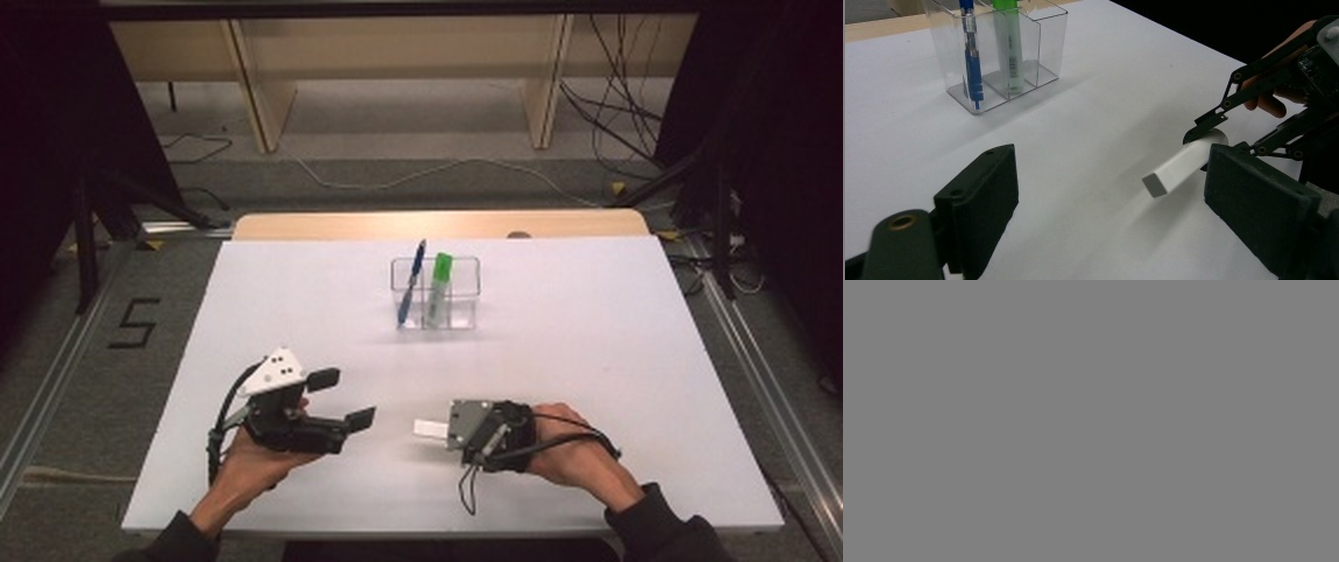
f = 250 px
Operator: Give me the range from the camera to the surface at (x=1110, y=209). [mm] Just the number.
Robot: 216
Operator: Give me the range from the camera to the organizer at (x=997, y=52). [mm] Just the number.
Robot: 235
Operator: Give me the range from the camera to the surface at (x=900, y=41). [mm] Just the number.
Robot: 329
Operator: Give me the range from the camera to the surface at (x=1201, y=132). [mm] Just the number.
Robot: 211
